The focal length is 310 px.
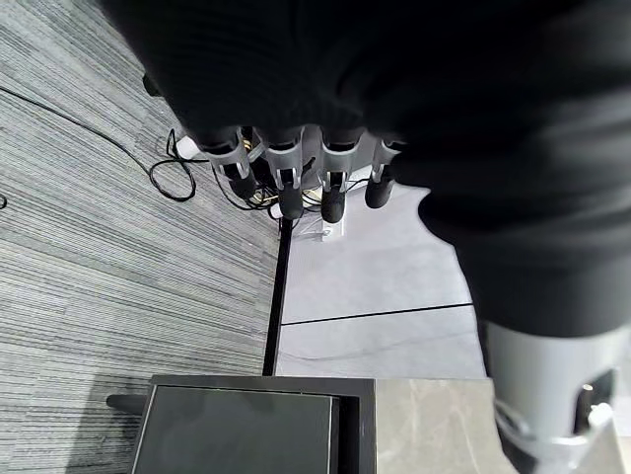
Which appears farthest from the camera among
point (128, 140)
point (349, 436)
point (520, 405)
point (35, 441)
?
point (128, 140)

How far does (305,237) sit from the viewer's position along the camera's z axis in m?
1.02

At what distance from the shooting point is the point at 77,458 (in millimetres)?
600

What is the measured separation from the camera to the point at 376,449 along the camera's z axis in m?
0.27

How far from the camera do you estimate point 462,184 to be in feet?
0.21

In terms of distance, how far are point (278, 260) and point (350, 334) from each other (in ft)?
1.26

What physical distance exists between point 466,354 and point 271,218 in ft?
2.39

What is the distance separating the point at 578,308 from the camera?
0.231 ft

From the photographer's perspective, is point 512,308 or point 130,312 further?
point 130,312

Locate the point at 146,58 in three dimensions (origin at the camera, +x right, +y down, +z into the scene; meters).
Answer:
(-0.039, -0.044, 0.070)

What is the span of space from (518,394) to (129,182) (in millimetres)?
859

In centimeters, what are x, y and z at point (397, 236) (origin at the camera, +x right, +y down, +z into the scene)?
(21.0, -5.1, 85.2)

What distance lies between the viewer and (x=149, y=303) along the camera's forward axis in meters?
0.75

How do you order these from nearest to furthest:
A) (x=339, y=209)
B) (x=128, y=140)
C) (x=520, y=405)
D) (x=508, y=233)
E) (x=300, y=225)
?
(x=508, y=233) → (x=520, y=405) → (x=339, y=209) → (x=128, y=140) → (x=300, y=225)

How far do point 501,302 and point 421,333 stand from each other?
2.294ft

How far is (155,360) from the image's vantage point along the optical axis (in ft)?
2.45

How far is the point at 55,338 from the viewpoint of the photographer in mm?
600

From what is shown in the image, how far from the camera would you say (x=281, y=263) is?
3.450 feet

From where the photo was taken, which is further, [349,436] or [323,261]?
[323,261]

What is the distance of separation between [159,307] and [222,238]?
26.1cm

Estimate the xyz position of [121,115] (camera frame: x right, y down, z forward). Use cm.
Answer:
(-47.7, -33.3, 74.0)

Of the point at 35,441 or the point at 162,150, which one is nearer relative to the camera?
the point at 35,441

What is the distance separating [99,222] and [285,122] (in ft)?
2.52
